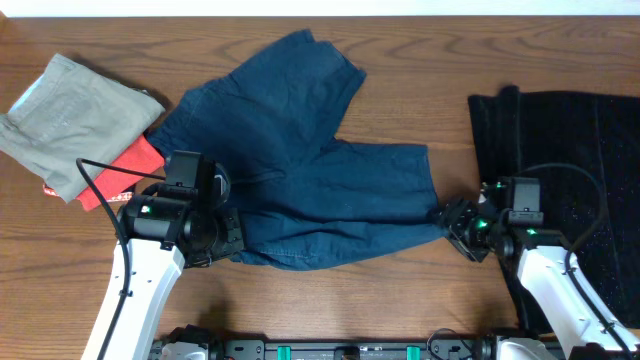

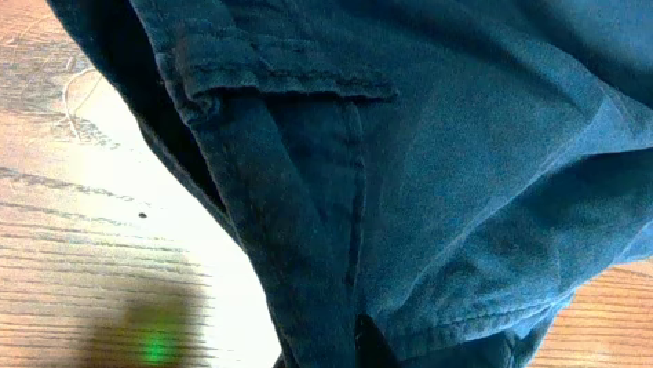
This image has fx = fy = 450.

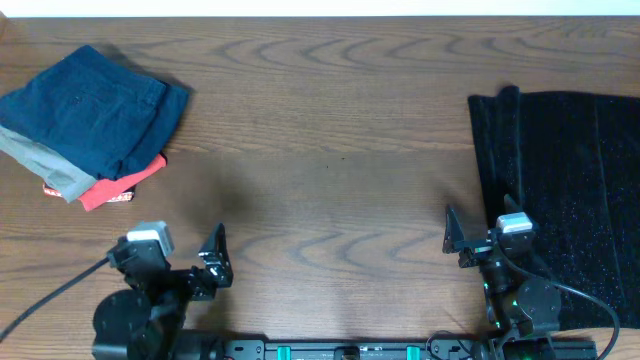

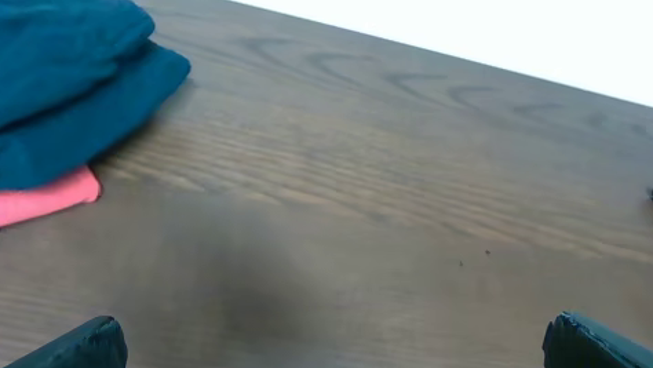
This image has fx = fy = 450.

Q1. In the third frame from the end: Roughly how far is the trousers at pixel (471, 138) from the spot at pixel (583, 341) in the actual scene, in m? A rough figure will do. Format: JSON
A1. {"value_m": 0.20}

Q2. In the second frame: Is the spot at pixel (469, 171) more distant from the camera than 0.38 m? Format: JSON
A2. {"value": false}

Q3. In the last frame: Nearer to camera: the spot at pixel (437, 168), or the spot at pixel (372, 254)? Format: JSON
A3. {"value": "spot at pixel (372, 254)"}

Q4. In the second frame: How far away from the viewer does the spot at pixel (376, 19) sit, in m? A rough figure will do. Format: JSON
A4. {"value_m": 0.18}

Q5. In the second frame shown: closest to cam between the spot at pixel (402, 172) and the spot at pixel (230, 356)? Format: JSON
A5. {"value": "spot at pixel (402, 172)"}

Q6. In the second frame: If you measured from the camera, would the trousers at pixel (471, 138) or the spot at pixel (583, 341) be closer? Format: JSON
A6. {"value": "trousers at pixel (471, 138)"}

